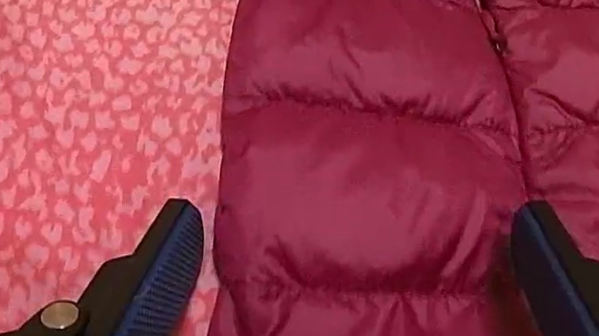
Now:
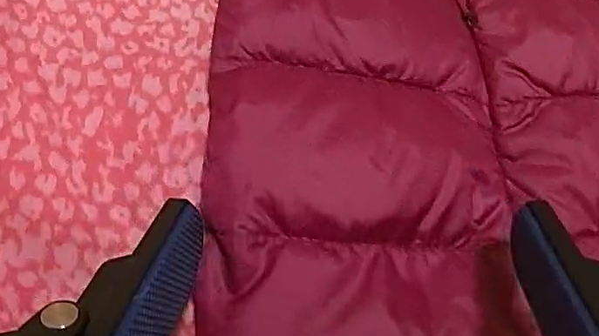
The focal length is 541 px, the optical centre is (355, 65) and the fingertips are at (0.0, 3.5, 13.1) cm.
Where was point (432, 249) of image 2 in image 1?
[455, 296]
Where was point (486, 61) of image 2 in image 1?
[516, 88]
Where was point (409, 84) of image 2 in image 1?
[431, 119]
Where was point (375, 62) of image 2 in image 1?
[395, 96]
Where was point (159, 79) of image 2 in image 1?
[168, 120]
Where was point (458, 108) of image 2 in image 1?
[484, 142]
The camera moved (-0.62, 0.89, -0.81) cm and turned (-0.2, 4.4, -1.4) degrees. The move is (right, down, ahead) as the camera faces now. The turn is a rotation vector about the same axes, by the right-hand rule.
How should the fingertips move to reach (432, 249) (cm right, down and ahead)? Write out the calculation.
Match in image 1: (455, 296)
Lens distortion: too large to triangulate
Estimated depth ≈ 12.8 cm
Right of the camera ≈ 1.9 cm
Down from the camera ≈ 4.6 cm
From the fingertips = (right, down, depth) − fingertips = (1.9, 4.6, 12.8) − (0.0, 3.5, 13.1) = (1.9, 1.1, -0.3) cm
If I closed now, would that point be between the fingertips? yes
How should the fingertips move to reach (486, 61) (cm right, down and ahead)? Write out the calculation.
Match in image 1: (516, 88)
Lens distortion: small
Without the rotation = (516, 88) rotated by (0.2, -4.4, 1.4) degrees = (471, 89)
Parallax in y = 89 − 61 = 28 px
Pixels from centre = 89 − 65 = 24 px
Depth = (focal length × move down − pixels from centre × move ahead) / parallax = (541 × 0.89 − 24 × (-0.81)) / 28 = (481.49 − (-19.44)) / 28 = 500.93 / 28 = 17.9 cm
Right of the camera ≈ 4.5 cm
Down from the camera ≈ -0.1 cm
From the fingertips = (right, down, depth) − fingertips = (4.5, -0.1, 17.9) − (0.0, 3.5, 13.1) = (4.5, -3.6, 4.8) cm
If I closed now, would that point be between the fingertips? no
